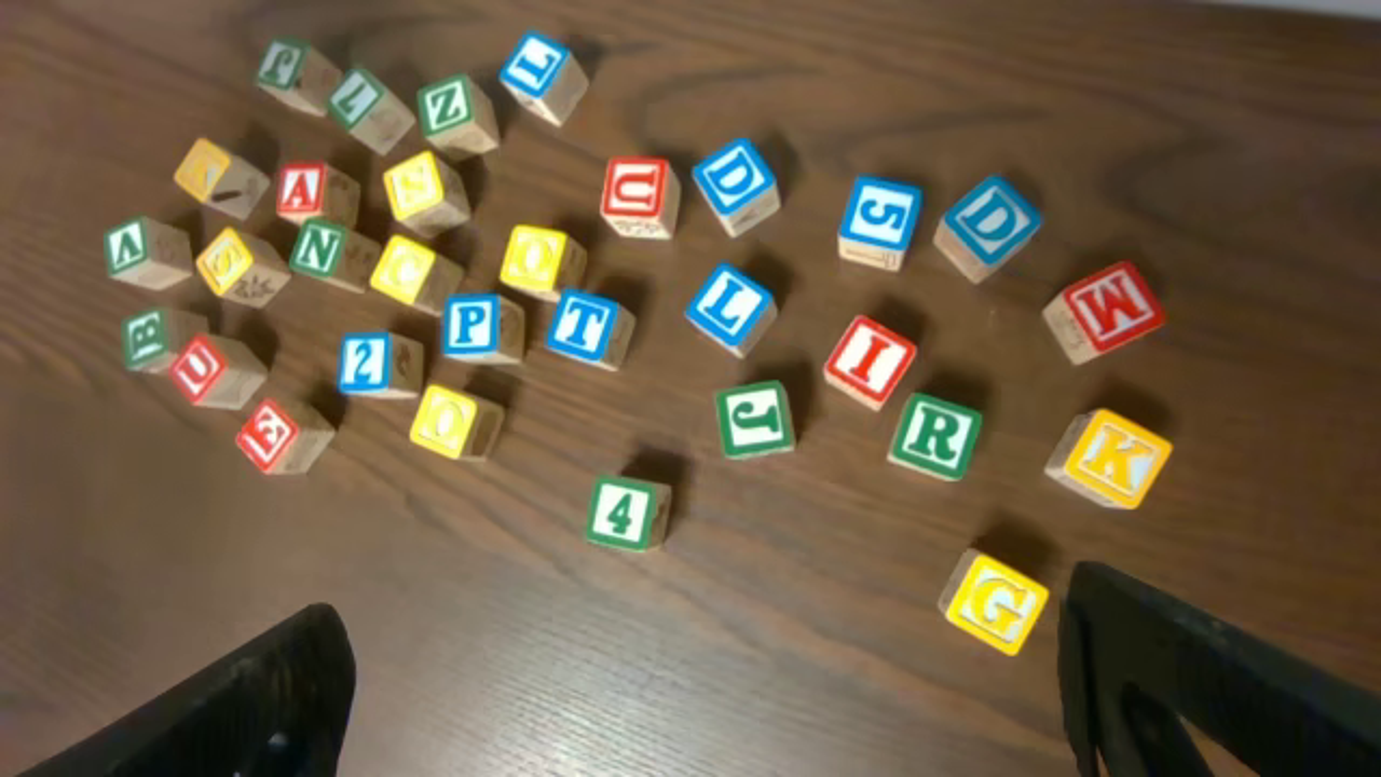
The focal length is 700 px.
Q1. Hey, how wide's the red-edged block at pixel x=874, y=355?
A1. ~3.0 centimetres

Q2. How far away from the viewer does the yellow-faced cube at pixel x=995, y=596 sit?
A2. ~27.7 centimetres

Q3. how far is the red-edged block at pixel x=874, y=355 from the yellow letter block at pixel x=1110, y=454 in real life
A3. ~9.9 centimetres

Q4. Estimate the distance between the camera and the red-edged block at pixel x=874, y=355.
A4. ~30.1 centimetres

